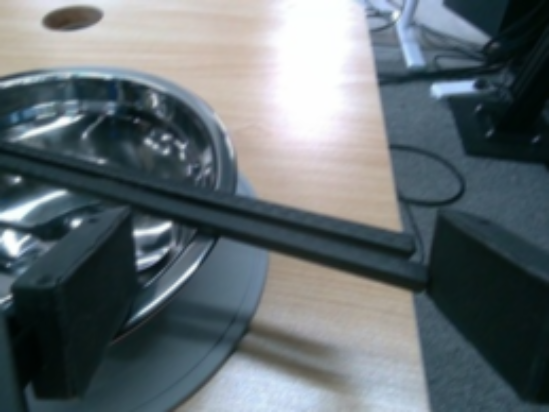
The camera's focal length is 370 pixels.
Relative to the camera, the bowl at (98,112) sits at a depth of 6.5 inches.
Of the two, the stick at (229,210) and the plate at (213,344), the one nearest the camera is the stick.
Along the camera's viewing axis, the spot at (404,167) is 45.2 inches out.
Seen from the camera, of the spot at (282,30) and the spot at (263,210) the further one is the spot at (282,30).
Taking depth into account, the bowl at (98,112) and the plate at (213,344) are 4.5 inches apart.
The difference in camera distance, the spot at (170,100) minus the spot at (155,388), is 1.2 inches.
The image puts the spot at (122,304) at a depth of 3.2 inches.
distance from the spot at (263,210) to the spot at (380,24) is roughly 76.9 inches
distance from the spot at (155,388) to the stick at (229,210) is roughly 2.8 inches
